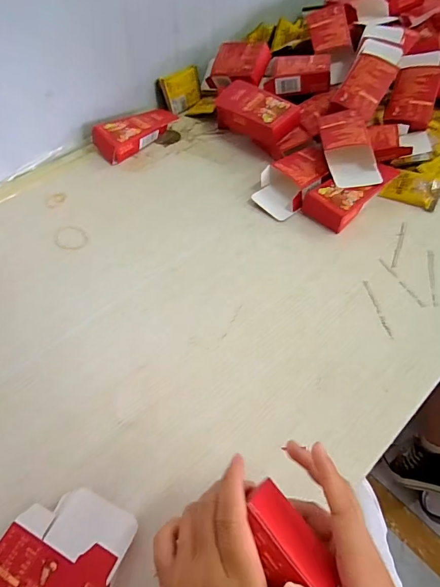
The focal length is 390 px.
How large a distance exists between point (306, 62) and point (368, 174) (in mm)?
273

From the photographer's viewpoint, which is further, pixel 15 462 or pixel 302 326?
pixel 302 326

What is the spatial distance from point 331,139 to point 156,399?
18.16 inches

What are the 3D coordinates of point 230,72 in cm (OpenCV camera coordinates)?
(2.0, -42.0, 74.3)

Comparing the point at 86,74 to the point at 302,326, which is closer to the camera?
the point at 302,326

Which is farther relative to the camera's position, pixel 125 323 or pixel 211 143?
pixel 211 143

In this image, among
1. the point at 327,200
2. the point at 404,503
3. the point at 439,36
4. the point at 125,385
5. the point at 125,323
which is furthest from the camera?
the point at 404,503

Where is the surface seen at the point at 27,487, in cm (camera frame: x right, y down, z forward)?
(-18.4, 18.6, 37.4)

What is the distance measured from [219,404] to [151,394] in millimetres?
77

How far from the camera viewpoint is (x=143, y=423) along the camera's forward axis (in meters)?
0.42

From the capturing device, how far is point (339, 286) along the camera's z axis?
0.53 meters

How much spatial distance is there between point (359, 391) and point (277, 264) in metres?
0.20

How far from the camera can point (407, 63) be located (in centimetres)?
69.9

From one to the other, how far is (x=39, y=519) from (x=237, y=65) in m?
0.76

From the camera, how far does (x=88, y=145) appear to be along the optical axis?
72.6 cm

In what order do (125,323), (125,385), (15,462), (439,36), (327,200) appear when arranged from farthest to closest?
1. (439,36)
2. (327,200)
3. (125,323)
4. (125,385)
5. (15,462)

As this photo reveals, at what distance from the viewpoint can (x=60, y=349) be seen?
1.583 feet

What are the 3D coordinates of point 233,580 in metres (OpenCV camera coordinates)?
(0.008, 0.162, 0.221)

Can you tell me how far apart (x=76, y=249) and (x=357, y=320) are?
1.359 ft

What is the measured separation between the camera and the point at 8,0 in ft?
1.81

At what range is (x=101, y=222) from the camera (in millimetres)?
617

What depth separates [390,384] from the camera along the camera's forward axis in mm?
440

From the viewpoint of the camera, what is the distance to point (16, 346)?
483 mm
